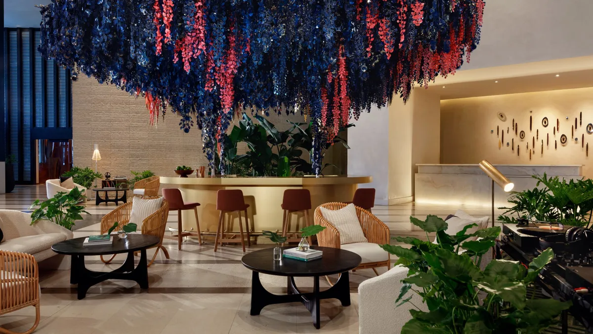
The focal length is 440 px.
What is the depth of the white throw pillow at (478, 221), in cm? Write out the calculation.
Endpoints: (454, 214), (488, 222)
Actual size ≈ 28.2 cm
Size in pixels = √((488 - 454)² + (222 - 214)²) = 35 px
Distance from the camera = focal length × actual size / size in pixels = 440 × 28.2 / 35 = 354.5 cm
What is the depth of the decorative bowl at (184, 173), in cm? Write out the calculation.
Endpoints: (174, 171), (193, 171)
Actual size ≈ 35.8 cm
Size in pixels = 193 - 174 = 19 px
Distance from the camera = focal length × actual size / size in pixels = 440 × 35.8 / 19 = 829.1 cm
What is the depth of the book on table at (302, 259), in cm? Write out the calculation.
Endpoints: (283, 257), (321, 258)
Actual size ≈ 32.0 cm
Size in pixels = √((321 - 283)² + (258 - 257)²) = 38 px
Distance from the camera = focal length × actual size / size in pixels = 440 × 32.0 / 38 = 370.5 cm
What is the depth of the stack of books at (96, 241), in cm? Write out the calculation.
Endpoints: (83, 241), (112, 239)
Actual size ≈ 28.8 cm
Size in pixels = √((112 - 83)² + (241 - 239)²) = 29 px
Distance from the camera = focal length × actual size / size in pixels = 440 × 28.8 / 29 = 437.0 cm
